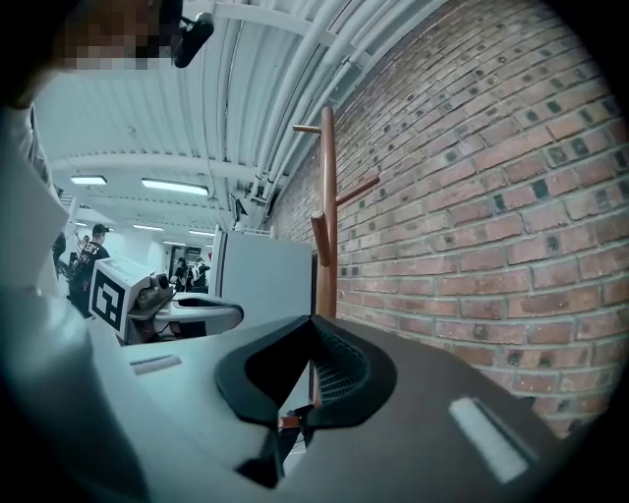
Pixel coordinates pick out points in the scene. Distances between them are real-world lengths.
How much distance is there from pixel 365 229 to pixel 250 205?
2.61 m

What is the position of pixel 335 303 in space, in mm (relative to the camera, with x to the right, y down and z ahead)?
(31, 85, 216)

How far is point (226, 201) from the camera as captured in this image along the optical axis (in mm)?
3105

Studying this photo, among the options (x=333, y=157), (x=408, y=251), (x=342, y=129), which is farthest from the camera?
(x=342, y=129)

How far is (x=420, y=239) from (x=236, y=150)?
2.33m

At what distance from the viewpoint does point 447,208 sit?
0.32 m

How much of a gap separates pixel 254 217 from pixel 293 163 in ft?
6.09

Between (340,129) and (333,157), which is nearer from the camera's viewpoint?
(333,157)

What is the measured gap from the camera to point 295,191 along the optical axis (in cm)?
159.0

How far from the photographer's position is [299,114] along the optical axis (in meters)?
0.91

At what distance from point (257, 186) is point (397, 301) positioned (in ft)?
7.11

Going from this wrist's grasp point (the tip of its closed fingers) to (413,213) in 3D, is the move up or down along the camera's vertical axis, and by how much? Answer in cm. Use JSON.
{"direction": "up", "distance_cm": 16.0}

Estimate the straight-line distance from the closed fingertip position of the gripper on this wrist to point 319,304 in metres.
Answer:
0.11

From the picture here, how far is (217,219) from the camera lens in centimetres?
370.5

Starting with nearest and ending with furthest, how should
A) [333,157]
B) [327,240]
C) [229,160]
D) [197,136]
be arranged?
[327,240]
[333,157]
[197,136]
[229,160]

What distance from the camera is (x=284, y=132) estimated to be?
56.09 inches

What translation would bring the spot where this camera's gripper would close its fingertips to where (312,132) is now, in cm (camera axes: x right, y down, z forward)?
(-0.2, -34.8, 21.5)

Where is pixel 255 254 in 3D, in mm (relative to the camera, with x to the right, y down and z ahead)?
(-308, 38, 722)

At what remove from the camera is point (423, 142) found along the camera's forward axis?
367mm

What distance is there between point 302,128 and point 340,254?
1.866 ft

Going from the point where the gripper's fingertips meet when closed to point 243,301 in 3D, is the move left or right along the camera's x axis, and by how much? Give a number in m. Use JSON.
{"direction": "left", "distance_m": 0.344}

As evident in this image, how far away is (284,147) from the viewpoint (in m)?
1.26

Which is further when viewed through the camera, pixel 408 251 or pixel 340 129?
pixel 340 129

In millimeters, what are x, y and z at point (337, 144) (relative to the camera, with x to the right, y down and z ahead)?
(148, -690, 872)

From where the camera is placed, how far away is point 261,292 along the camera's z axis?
2.318ft

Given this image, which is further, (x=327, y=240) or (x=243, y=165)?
(x=243, y=165)

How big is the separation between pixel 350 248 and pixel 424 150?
19.12 inches
